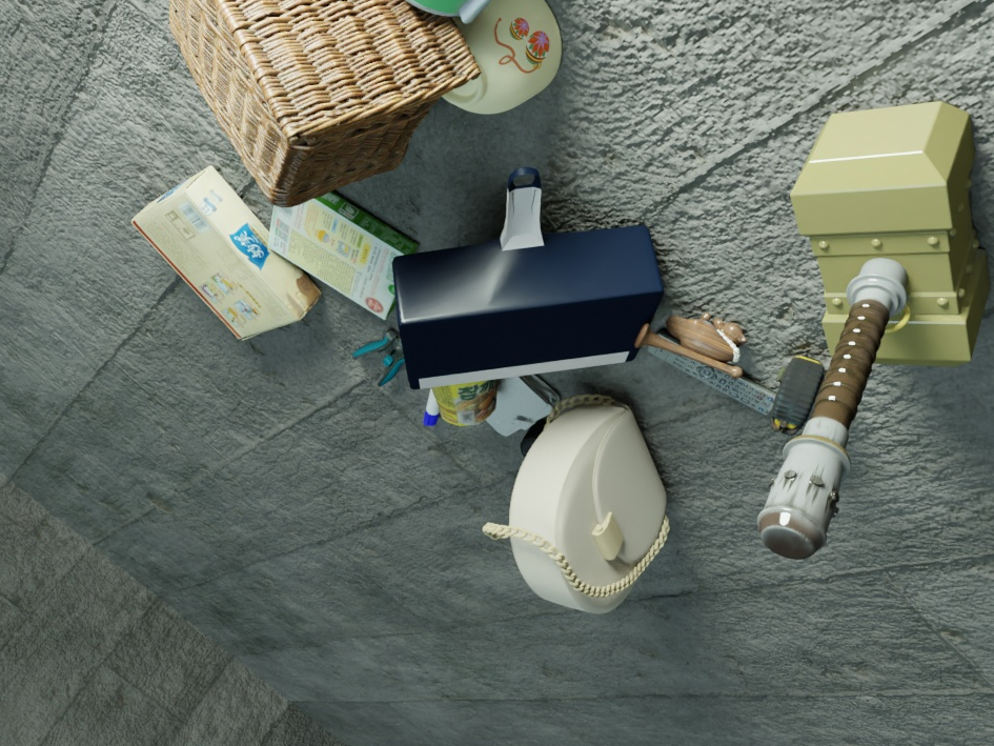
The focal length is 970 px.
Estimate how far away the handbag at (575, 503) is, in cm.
106.5
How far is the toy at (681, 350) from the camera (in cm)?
90.2
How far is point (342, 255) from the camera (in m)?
1.08
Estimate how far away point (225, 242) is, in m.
1.18
